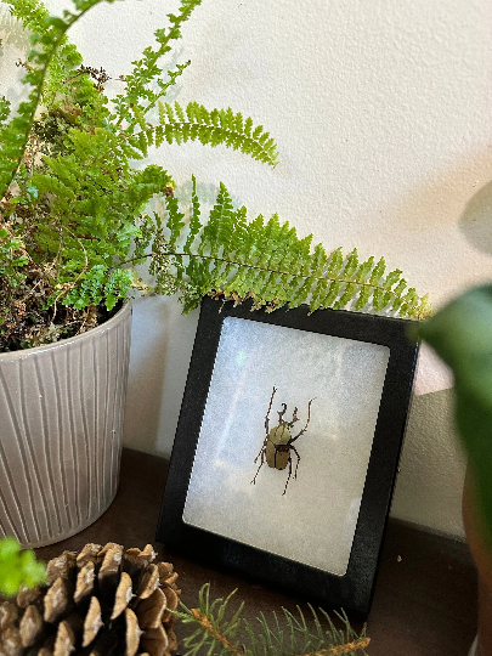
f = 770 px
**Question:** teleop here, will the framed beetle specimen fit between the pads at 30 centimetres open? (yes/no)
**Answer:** Yes.

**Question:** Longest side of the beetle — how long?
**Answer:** Roughly 7.3 centimetres.

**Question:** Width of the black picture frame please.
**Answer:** Roughly 14.4 centimetres.

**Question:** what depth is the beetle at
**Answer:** 52.5 centimetres from the camera.

